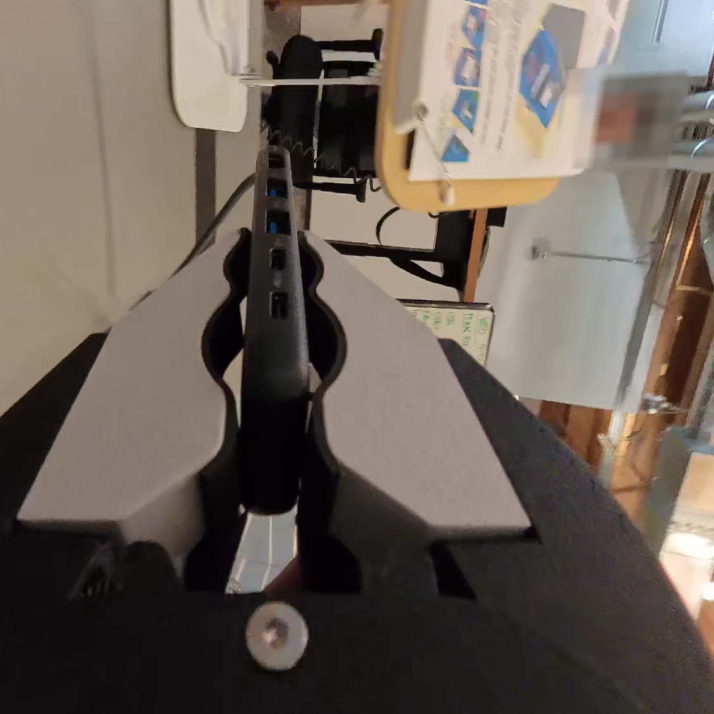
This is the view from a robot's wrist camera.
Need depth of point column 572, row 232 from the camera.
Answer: 4467 mm
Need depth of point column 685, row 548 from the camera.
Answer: 3566 mm
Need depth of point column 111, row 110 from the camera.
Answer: 262 mm
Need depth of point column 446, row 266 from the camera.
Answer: 1879 mm
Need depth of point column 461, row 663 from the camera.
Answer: 55 mm
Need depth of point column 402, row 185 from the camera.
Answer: 391 mm
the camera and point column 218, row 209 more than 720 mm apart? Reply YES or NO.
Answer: NO
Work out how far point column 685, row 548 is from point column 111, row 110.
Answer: 4039 mm
